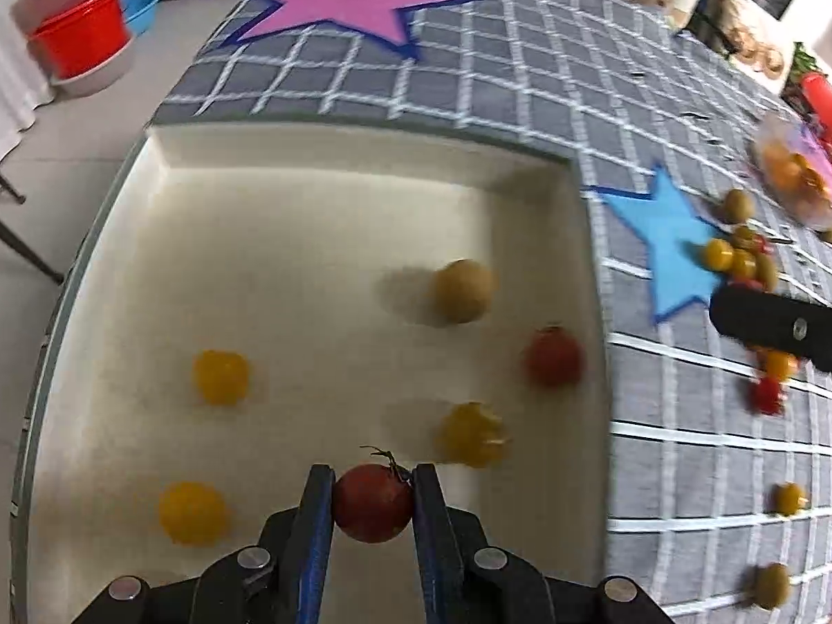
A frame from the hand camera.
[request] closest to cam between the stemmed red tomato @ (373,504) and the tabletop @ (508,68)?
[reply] The stemmed red tomato
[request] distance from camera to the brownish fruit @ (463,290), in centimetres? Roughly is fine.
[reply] Approx. 16 cm
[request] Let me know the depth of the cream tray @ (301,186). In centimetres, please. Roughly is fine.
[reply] Approx. 20 cm
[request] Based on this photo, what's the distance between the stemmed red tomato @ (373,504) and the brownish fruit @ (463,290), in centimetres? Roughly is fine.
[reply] Approx. 9 cm
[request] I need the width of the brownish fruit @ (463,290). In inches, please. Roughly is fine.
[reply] Approx. 1 in
